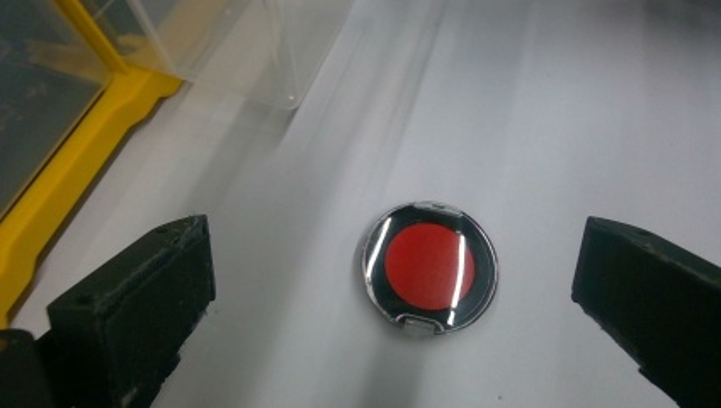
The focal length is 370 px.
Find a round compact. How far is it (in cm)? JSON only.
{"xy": [429, 254], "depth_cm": 17.1}
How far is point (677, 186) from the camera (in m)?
0.197
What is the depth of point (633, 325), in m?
0.076
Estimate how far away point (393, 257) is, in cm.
17.0
